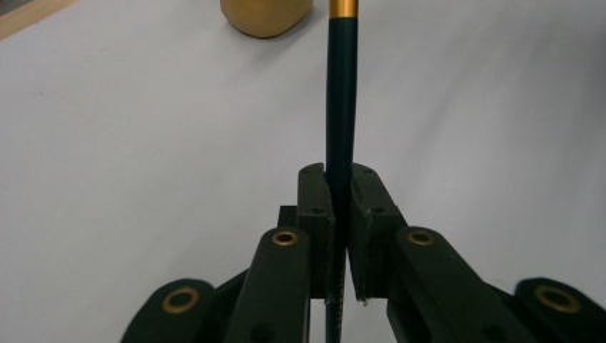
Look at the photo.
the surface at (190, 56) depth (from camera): 25.9 cm.
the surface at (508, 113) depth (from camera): 21.1 cm.
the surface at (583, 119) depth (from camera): 20.5 cm.
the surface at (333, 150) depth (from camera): 7.7 cm.
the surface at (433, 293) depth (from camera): 5.3 cm.
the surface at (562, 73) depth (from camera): 22.9 cm.
